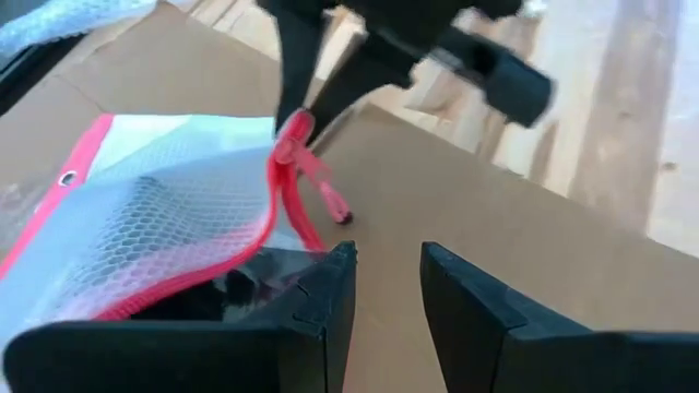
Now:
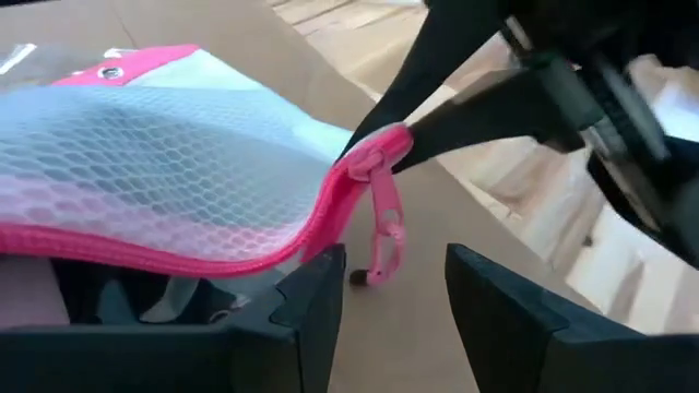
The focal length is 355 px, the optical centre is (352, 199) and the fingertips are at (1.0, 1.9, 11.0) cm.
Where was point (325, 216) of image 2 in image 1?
[281, 193]
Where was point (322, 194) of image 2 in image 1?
[269, 182]
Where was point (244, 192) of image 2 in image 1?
[227, 203]
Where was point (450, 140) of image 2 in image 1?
[341, 103]
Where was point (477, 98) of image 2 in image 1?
[345, 68]
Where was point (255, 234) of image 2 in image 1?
[247, 227]
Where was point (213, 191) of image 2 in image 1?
[210, 212]
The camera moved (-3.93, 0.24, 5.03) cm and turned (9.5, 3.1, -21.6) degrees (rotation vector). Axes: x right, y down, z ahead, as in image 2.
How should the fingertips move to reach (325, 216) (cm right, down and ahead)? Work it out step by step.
Match in image 1: (281, 193)
Lens distortion: small
With the camera's turn undone = (281, 193) rotated by (-9.5, -3.1, 21.6) degrees = (257, 221)
Shift in x = 257 - 325 = -68 px
Pixels from centre = 257 - 352 = -95 px
Depth = (focal length · move right - pixels from centre · move ahead) / shift = (355 · (-3.93) - (-95) · 5.03) / (-68) = (-1395.15 - (-477.85)) / (-68) = -917.3 / (-68) = 13.5 cm
Right of the camera = (x - centre x) · depth / focal length = (325 - 352) · 13.5 / 355 = -1.0 cm
Down from the camera = (y - centre y) · depth / focal length = (216 - 199) · 13.5 / 355 = 0.6 cm
Offset = (right, down, depth) - fingertips = (-1.0, 0.6, 13.5) - (1.0, 1.9, 11.0) = (-2.0, -1.3, 2.5) cm
Between the fingers? no
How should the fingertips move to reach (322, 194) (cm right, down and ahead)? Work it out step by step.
Match in image 1: (269, 182)
Lens distortion: small
With the camera's turn undone = (269, 182) rotated by (-9.5, -3.1, 21.6) degrees = (250, 206)
Shift in x = 250 - 322 = -72 px
Pixels from centre = 250 - 352 = -102 px
Depth = (focal length · move right - pixels from centre · move ahead) / shift = (355 · (-3.93) - (-102) · 5.03) / (-72) = (-1395.15 - (-513.06)) / (-72) = -882.09 / (-72) = 12.3 cm
Right of the camera = (x - centre x) · depth / focal length = (322 - 352) · 12.3 / 355 = -1.0 cm
Down from the camera = (y - centre y) · depth / focal length = (194 - 199) · 12.3 / 355 = -0.2 cm
Offset = (right, down, depth) - fingertips = (-1.0, -0.2, 12.3) - (1.0, 1.9, 11.0) = (-2.0, -2.1, 1.3) cm
Between the fingers? no
